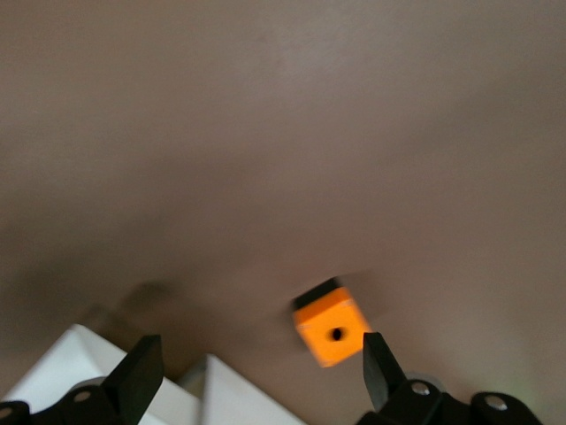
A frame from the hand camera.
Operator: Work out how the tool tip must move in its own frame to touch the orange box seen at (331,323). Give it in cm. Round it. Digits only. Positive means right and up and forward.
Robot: 7, -11, 26
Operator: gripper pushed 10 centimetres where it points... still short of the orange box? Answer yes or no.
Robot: Yes
